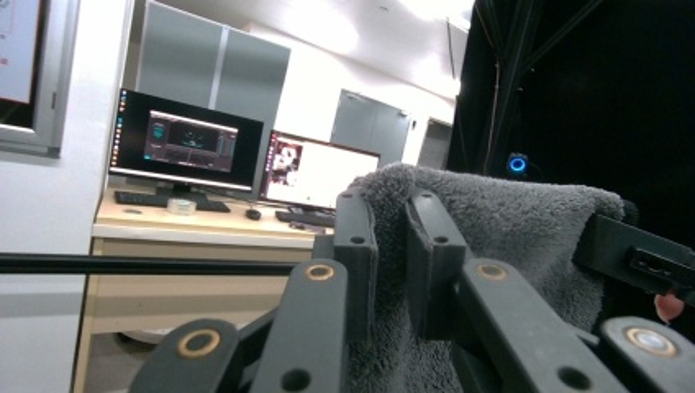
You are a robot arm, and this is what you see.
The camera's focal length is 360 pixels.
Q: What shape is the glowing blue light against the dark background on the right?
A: It is shaped like a ring.
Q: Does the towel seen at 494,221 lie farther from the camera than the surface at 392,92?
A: no
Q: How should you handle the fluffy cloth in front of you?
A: Pinch a fold of it firmly between the jaws and move it slowly so it doesn't slip or snag.
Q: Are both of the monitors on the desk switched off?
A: No, both of them are lit and showing something on their screens.
